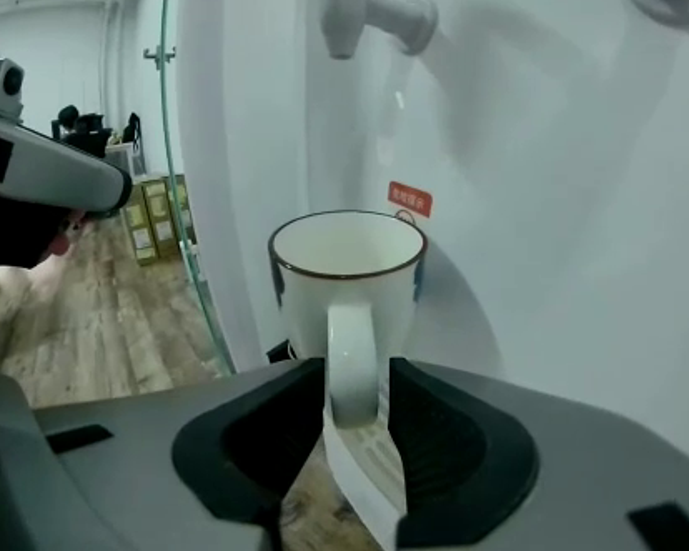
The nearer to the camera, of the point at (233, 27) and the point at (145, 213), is the point at (233, 27).
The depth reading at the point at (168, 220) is one hundred twenty-six centimetres.
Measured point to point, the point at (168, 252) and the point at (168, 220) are nineteen centimetres apart.
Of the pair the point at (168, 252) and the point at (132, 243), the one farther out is the point at (168, 252).
